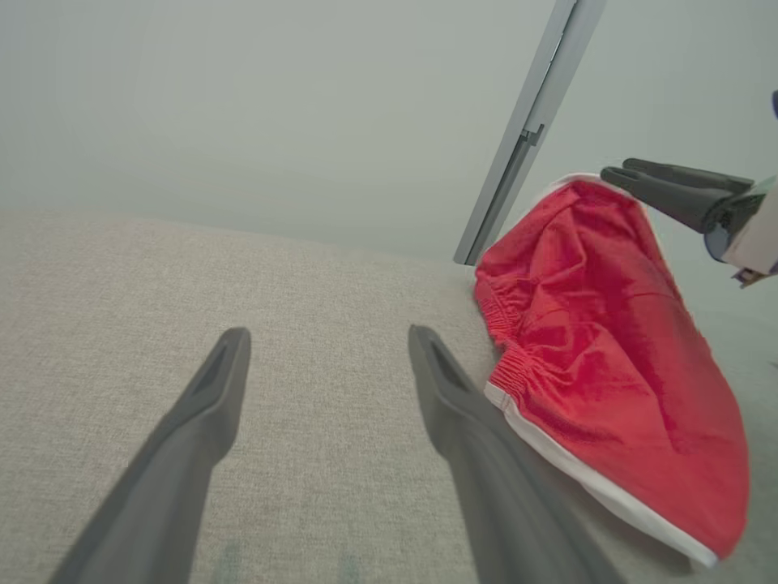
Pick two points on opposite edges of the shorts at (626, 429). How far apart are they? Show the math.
True span ≈ 25.1 cm
Edge pixels: (524, 216), (687, 555)
Apparent span = √((687 − 524)² + (555 − 216)²) = 376 px
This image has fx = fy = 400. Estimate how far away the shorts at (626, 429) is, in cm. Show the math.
Distance = focal length × true span ÷ apparent span = 400 × 25.1 ÷ 376 = 26.7 cm
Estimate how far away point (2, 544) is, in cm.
14.2
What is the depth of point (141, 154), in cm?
61.2
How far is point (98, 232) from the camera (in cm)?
35.6
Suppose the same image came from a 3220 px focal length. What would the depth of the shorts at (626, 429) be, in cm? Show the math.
Distance = focal length × true span ÷ apparent span = 3220 × 25.1 ÷ 376 = 215.0 cm
